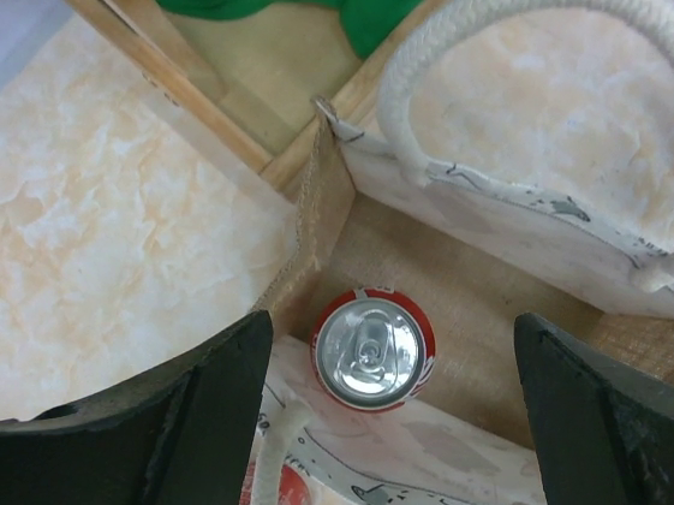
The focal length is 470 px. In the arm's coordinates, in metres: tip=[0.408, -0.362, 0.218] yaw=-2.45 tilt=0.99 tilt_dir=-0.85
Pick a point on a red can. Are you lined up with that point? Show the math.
Red can: at (373, 351)
Where the gripper would land, going straight down: (403, 324)
Gap right in the picture ≈ -0.016 m
Gap up in the picture ≈ -0.013 m
Picture right, in the arm's axes = (cos(yaw), sin(yaw)) = (cos(-2.45), sin(-2.45)) = (-0.770, -0.638)
Picture up, in the arm's axes = (-sin(yaw), cos(yaw)) = (0.638, -0.770)
Move = gap right × picture right + gap up × picture up = -0.016 × (-0.770, -0.638) + (-0.013) × (0.638, -0.770) = (0.004, 0.020) m
New position = tip + move = (0.408, -0.362) + (0.004, 0.020) = (0.412, -0.342) m
Distance to move = √(0.004² + 0.020²) = 0.02040 m
Lined up (within 0.02 m)? 0.02040 ≥ 0.02, so no
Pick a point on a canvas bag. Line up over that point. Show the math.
Canvas bag: at (447, 462)
Where the gripper would land, going straight down: (403, 324)
Gap right in the picture ≈ 0.020 m
Gap up in the picture ≈ -0.073 m
Picture right, in the arm's axes = (cos(yaw), sin(yaw)) = (cos(-2.45), sin(-2.45)) = (-0.770, -0.638)
Picture up, in the arm's axes = (-sin(yaw), cos(yaw)) = (0.638, -0.770)
Move = gap right × picture right + gap up × picture up = 0.020 × (-0.770, -0.638) + (-0.073) × (0.638, -0.770) = (-0.062, 0.043) m
New position = tip + move = (0.408, -0.362) + (-0.062, 0.043) = (0.346, -0.319) m
Distance to move = √((-0.062)² + 0.043²) = 0.075 m
Already lined up (within 0.02 m)? 0.075 ≥ 0.02, so no
